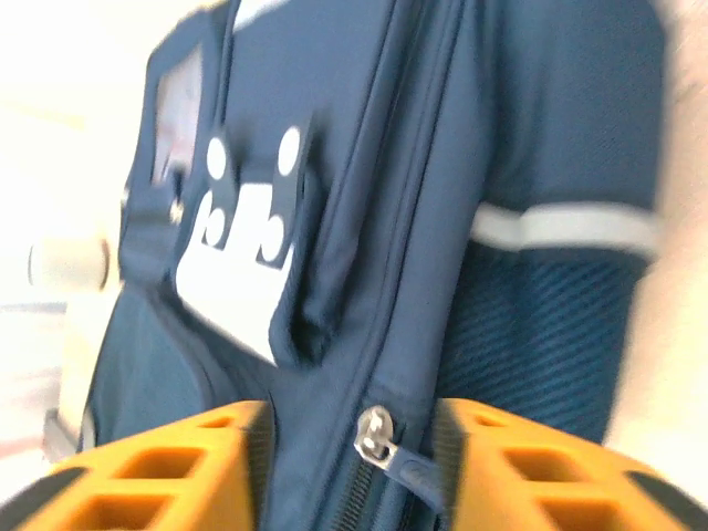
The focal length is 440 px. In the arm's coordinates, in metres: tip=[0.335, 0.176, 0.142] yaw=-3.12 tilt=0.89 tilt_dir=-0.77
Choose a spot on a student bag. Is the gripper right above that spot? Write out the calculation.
Student bag: at (531, 112)
Going straight down, the gripper lands at: (473, 387)
Gap right in the picture ≈ 0.020 m
Gap up in the picture ≈ 0.086 m
Picture right, in the arm's axes = (cos(yaw), sin(yaw)) = (cos(-3.12), sin(-3.12)) = (-1.000, -0.022)
Picture up, in the arm's axes = (-sin(yaw), cos(yaw)) = (0.022, -1.000)
Move = gap right × picture right + gap up × picture up = 0.020 × (-1.000, -0.022) + 0.086 × (0.022, -1.000) = (-0.018, -0.086) m
New position = tip + move = (0.335, 0.176) + (-0.018, -0.086) = (0.317, 0.090) m
Distance to move = √((-0.018)² + (-0.086)²) = 0.088 m
Lined up (within 0.02 m)? 0.088 ≥ 0.02, so no
